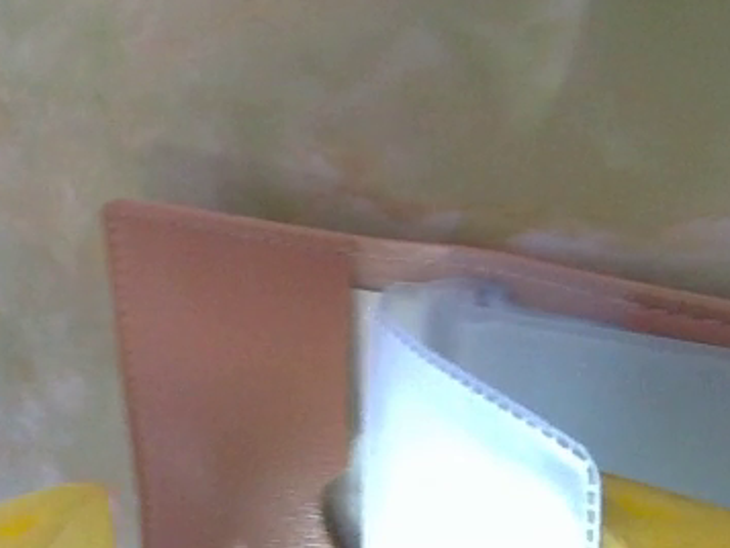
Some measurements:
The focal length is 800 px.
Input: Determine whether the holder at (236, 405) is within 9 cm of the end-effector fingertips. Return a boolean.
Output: True
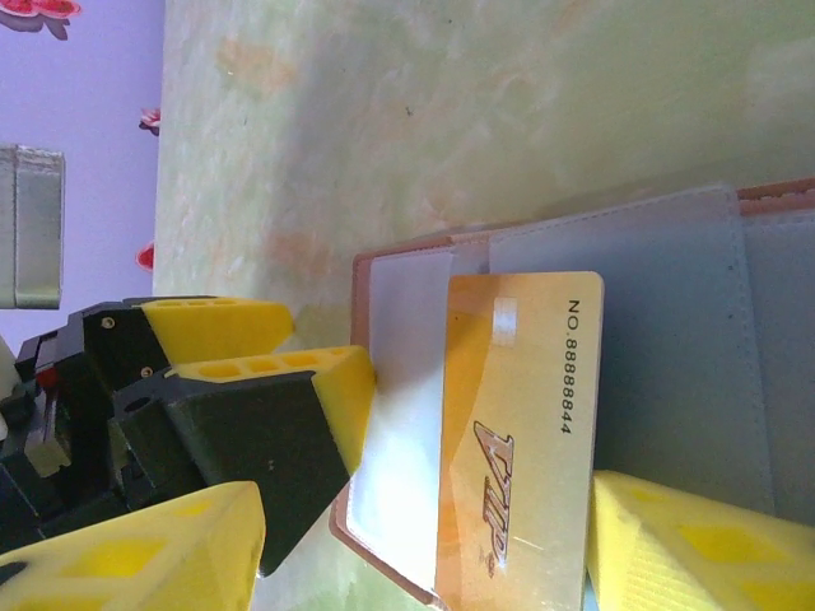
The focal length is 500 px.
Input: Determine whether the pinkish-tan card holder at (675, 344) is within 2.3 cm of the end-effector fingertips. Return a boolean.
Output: False
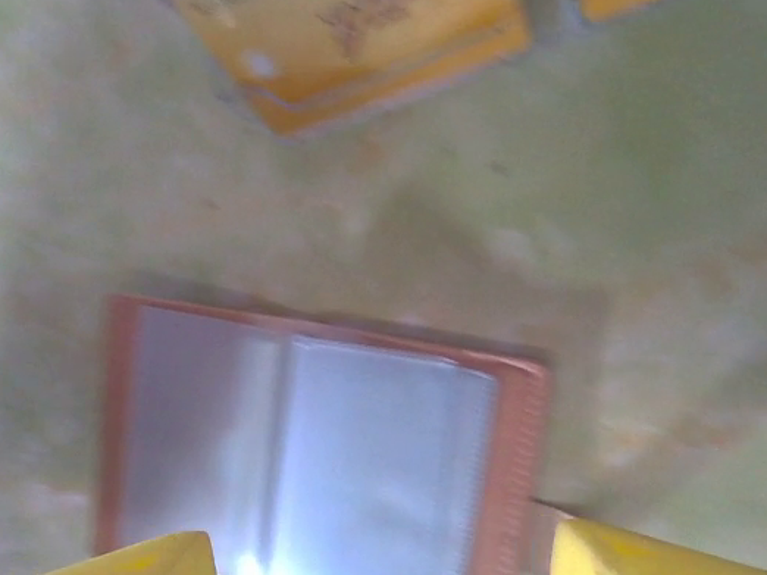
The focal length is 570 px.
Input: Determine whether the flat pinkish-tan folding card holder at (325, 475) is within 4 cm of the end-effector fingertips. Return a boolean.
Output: False
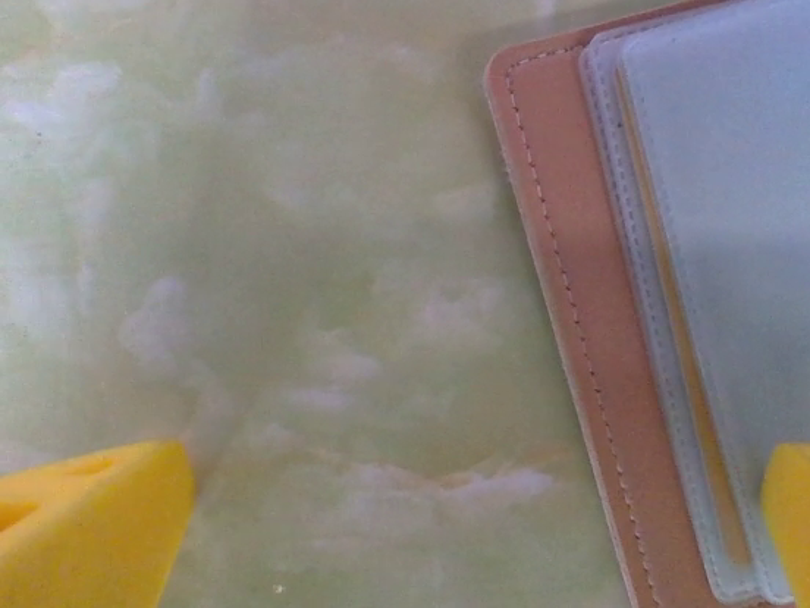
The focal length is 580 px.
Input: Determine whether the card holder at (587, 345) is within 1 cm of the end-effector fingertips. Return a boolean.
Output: False
